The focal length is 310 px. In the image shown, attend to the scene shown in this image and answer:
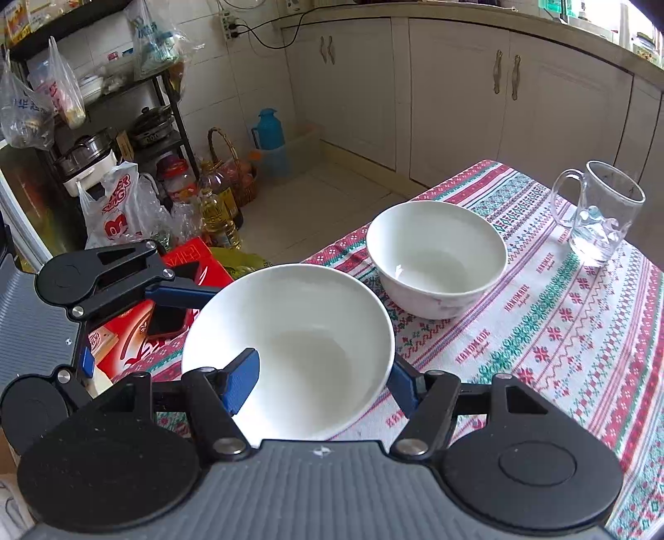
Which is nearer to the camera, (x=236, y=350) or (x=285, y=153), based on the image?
(x=236, y=350)

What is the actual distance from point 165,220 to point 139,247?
93.8cm

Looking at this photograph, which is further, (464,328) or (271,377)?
(464,328)

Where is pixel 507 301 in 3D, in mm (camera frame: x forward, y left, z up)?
(239, -165, -14)

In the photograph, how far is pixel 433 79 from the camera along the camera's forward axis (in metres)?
0.832

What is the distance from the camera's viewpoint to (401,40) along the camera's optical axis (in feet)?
2.668

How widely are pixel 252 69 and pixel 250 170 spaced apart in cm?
57.7

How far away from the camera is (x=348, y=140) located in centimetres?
140.7

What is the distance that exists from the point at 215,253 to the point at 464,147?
0.882 metres

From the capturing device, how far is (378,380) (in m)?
0.131

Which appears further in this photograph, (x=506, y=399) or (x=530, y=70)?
(x=530, y=70)

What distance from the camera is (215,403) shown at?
2.91 inches

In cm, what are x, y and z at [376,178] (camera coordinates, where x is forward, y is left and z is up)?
(139.0, -25.9, 50.5)

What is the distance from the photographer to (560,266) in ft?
0.839

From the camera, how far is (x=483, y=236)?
0.232 meters

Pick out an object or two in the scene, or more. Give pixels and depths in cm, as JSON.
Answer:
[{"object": "tablecloth", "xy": [560, 332], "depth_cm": 20.9}, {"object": "red box", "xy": [137, 332], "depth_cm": 44.4}, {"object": "white plastic bag", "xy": [120, 208], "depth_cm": 92.4}]

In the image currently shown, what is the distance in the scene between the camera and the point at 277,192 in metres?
1.455

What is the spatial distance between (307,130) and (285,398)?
1685mm
